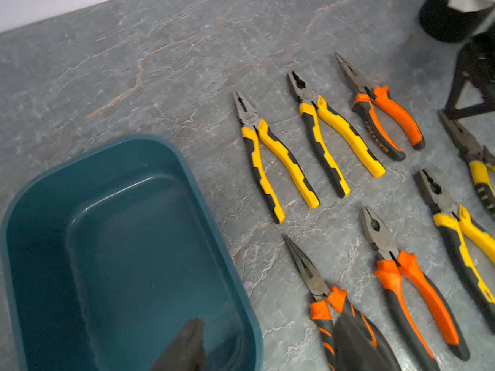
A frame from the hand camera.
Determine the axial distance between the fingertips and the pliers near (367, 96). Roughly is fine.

0.29 metres.

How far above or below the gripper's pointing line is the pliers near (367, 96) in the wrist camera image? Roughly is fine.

Up by 0.04 metres.

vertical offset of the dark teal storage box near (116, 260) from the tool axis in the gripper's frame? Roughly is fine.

Down by 0.10 metres.

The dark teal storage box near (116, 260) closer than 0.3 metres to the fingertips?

Yes.

